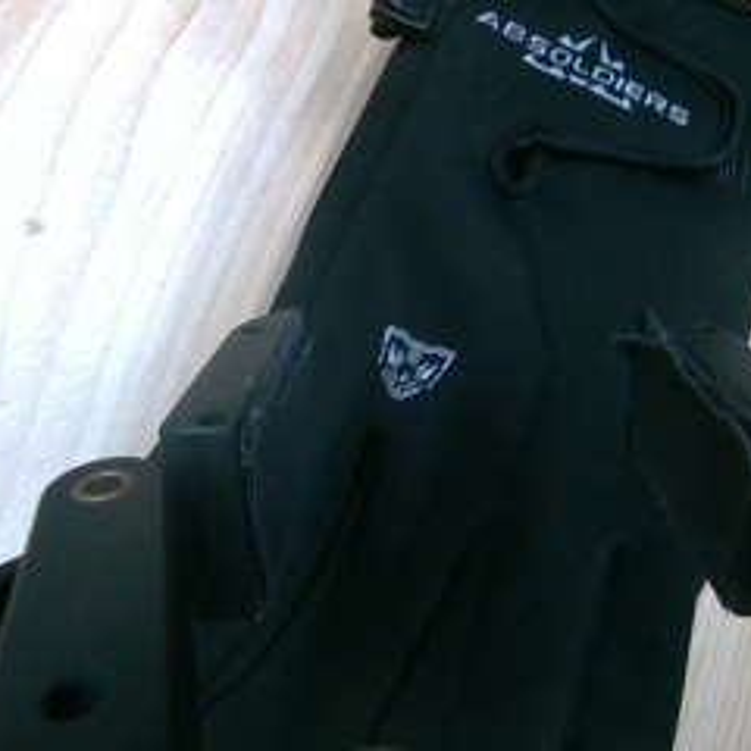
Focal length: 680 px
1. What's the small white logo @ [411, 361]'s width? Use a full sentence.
From the image, the width of the small white logo @ [411, 361] is estimated at 12 millimeters.
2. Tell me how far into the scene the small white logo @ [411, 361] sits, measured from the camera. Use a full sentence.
Along the camera's viewing axis, the small white logo @ [411, 361] is 133 millimeters out.
